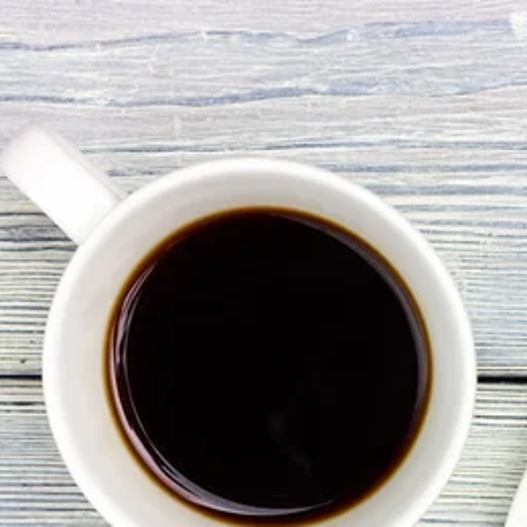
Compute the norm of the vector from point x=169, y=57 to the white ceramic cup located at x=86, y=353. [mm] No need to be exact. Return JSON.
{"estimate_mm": 95}
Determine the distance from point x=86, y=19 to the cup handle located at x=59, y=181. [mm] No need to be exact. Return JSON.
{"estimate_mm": 92}
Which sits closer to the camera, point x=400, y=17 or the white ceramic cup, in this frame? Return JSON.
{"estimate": "white ceramic cup"}
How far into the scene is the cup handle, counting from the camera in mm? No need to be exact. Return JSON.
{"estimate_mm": 349}
